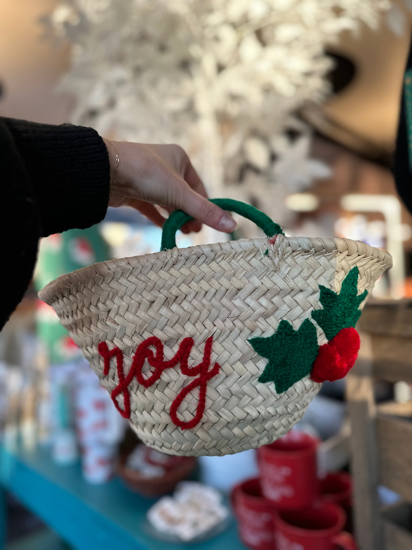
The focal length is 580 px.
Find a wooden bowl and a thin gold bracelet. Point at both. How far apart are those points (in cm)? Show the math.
Wooden bowl: at (158, 482), depth ≈ 100.8 cm
Thin gold bracelet: at (116, 166), depth ≈ 53.2 cm
Gap across the image ≈ 45.6 cm
Depth gap = 100.8 − 53.2 = 47.6 cm
Distance = √(gap across the image² + depth gap²) = √(45.6² + 47.6²) = 65.9 cm
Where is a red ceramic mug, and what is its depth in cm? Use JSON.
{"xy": [289, 470], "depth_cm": 82.8}
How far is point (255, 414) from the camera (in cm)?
48.4
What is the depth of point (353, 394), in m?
0.782
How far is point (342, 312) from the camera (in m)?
0.496
